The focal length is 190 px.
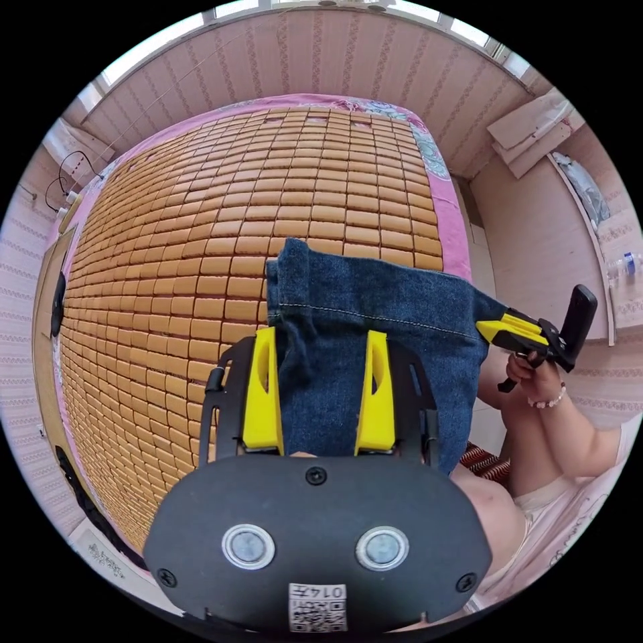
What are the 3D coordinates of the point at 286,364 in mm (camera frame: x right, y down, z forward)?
(-39, 37, 178)

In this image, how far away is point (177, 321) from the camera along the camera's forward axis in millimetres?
202

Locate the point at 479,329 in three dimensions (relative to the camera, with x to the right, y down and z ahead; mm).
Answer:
(196, 3, 192)

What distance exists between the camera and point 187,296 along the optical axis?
0.673 ft

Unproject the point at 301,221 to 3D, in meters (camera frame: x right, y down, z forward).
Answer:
(-0.032, -0.133, 0.215)

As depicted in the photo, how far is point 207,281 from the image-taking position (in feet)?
0.675

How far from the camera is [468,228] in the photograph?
3.049ft

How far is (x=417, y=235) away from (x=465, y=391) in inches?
8.21

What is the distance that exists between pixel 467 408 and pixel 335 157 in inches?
16.04

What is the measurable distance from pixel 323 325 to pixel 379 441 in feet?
0.437

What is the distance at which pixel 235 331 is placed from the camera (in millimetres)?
202

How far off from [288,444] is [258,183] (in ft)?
1.132

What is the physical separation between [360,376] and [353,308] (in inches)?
2.69

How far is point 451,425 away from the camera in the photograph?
0.177 meters

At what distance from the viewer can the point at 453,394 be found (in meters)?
0.183

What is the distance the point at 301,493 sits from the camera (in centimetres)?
4.1

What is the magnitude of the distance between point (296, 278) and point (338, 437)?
0.166m

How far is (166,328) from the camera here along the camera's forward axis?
0.660 feet
